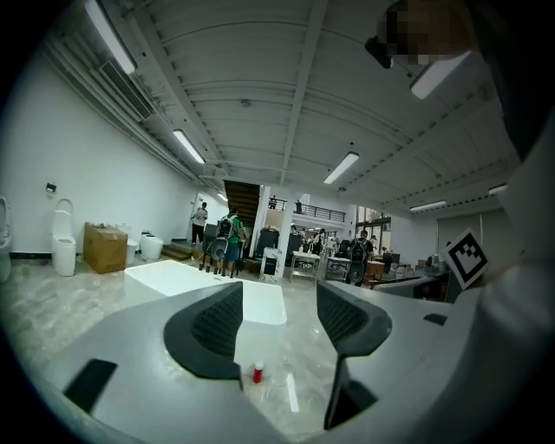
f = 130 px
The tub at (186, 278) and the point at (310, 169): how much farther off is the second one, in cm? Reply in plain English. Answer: Around 206 cm, I think.
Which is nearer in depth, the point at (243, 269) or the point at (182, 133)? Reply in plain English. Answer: It's the point at (182, 133).
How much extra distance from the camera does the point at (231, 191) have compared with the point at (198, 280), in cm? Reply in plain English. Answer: 349 cm behind.
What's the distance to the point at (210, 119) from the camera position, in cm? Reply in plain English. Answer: Its depth is about 181 cm.
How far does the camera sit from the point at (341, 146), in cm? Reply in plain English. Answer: I'd say 207 cm.
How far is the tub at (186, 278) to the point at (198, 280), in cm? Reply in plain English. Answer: Just about 11 cm.
